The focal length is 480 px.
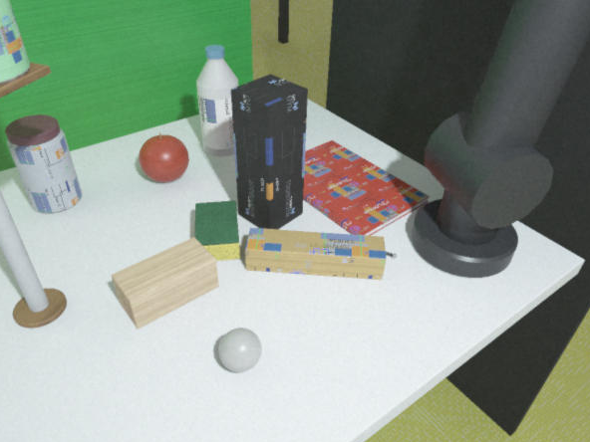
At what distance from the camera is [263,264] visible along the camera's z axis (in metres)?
0.63

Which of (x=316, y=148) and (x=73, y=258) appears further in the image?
(x=316, y=148)

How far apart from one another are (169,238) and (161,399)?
25.4cm

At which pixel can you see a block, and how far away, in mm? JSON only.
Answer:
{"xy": [165, 282], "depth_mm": 556}

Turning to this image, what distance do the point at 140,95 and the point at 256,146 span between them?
0.57 m

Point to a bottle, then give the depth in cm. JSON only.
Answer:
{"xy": [216, 103], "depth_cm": 80.1}

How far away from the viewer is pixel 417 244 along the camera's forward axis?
673 mm

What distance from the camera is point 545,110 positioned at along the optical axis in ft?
1.74

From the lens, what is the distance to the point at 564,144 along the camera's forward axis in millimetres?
765

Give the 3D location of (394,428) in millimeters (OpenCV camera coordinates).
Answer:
(229, 479, 1125)

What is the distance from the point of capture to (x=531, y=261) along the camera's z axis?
0.67 metres

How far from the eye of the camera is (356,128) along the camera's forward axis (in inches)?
37.74

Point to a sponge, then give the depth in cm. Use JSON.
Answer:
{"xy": [218, 229], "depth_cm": 65.4}

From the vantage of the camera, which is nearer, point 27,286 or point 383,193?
point 27,286

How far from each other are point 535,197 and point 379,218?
8.44 inches

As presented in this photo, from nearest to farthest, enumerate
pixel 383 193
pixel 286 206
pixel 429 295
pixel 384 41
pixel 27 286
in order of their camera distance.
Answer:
1. pixel 27 286
2. pixel 429 295
3. pixel 286 206
4. pixel 383 193
5. pixel 384 41

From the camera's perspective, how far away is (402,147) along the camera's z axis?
105.6 centimetres

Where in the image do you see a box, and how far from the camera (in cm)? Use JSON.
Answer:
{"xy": [269, 149], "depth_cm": 61.2}

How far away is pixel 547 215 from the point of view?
2.738ft

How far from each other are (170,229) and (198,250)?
0.13m

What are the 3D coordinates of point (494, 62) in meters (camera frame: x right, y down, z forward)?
(0.220, -0.175, 0.532)
